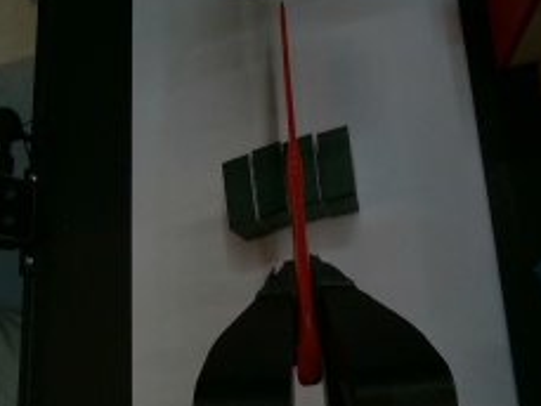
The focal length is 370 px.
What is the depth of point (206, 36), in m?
0.310
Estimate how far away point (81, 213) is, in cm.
31.4
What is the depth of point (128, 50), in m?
0.327
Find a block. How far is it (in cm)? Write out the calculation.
Location: (334, 159)
Edges: (320, 174), (353, 170)
Size in the image = √((353 − 320)² + (174 − 170)²) = 33 px
Actual size ≈ 2.0 cm
Depth = focal length × actual size / size in the image = 370 × 2.0 / 33 = 22.4 cm
